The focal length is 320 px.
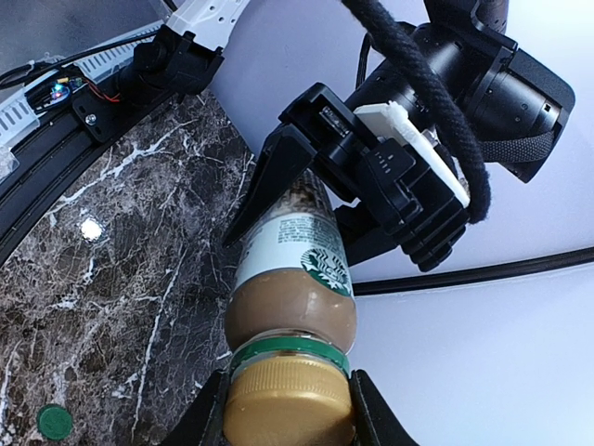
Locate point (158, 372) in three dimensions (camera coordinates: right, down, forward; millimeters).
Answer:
(-170, 194, 362)

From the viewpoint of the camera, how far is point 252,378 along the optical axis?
7.8 cm

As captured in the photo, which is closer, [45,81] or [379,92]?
[379,92]

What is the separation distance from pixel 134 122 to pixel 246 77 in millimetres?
254

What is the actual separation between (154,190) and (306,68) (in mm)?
333

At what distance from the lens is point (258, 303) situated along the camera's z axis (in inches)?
3.99

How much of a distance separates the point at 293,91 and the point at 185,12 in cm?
30.1

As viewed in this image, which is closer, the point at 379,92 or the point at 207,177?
the point at 379,92

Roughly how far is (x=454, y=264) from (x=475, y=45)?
0.721m

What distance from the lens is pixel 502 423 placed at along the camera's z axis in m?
0.471

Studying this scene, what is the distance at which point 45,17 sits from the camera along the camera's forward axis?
0.269m

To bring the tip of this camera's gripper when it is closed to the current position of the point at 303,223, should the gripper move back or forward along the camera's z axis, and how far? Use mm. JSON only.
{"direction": "forward", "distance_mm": 39}

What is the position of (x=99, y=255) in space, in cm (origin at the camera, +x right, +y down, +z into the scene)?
(-22.2, 3.7, 32.8)

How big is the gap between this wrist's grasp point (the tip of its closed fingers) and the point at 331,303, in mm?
30

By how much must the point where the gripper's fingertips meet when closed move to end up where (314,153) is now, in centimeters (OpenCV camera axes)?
(1.2, -8.5, 5.3)

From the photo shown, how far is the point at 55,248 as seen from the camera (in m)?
0.281

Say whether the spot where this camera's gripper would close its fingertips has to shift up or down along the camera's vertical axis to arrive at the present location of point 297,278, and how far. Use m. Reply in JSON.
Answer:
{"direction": "up", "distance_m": 0.034}

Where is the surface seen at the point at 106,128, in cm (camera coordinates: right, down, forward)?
(-23.1, -12.1, 34.6)

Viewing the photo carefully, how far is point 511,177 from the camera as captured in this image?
21.05 inches

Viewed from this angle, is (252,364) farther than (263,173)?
No

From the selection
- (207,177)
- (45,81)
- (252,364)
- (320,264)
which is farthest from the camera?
(207,177)

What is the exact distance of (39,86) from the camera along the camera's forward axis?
0.894 ft

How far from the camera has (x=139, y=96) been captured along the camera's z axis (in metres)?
0.362

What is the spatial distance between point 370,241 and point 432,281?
0.735m

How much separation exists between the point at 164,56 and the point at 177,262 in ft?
0.891

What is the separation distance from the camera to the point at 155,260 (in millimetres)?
397

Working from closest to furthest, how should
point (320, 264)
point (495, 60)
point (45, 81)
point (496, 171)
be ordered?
point (320, 264) < point (495, 60) < point (45, 81) < point (496, 171)
